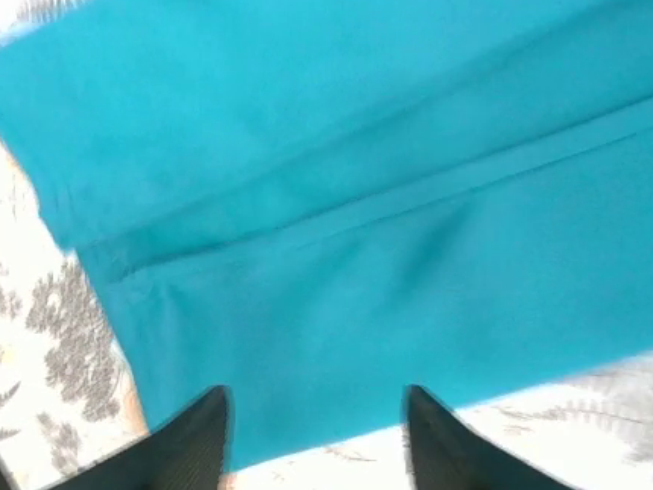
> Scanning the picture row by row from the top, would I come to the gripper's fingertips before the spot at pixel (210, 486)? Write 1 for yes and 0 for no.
1
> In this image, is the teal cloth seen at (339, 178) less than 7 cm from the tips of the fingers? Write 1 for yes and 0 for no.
0
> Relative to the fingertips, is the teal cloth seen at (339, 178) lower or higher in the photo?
higher
